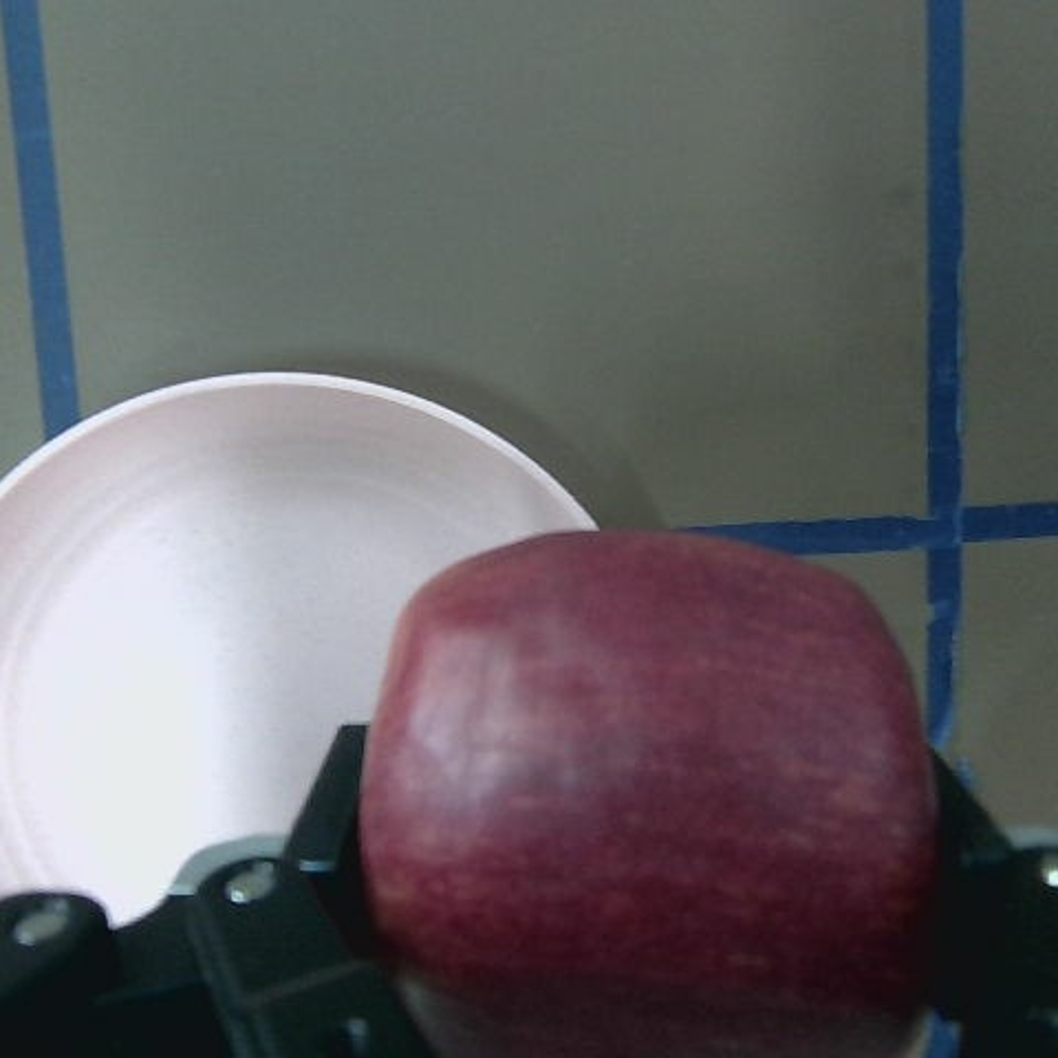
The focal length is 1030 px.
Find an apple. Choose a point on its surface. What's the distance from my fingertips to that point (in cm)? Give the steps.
Where the fingertips would meet: at (621, 776), depth ≈ 15.9 cm
Apple: at (649, 825), depth ≈ 11.1 cm
Forward = object depth − fingertip depth = 11.1 − 15.9 = -4.8 cm
Right of the fingertips ≈ 0.0 cm
Down from the fingertips ≈ -0.6 cm
Distance = √(forward² + right² + down²) = √((-4.8)² + 0.0² + (-0.6)²) = 4.8 cm
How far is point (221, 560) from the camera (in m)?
0.280
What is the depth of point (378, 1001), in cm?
8.2
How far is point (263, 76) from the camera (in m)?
0.272
